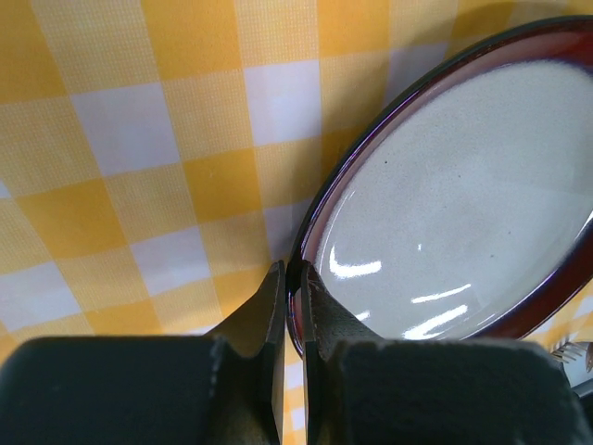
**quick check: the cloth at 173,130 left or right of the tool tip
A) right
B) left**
B)

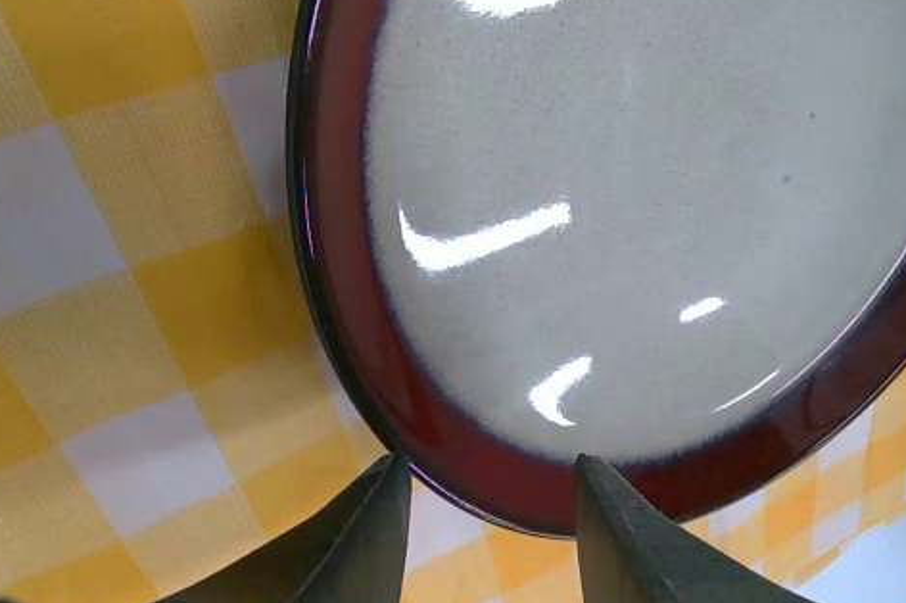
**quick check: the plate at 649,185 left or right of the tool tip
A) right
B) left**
A)

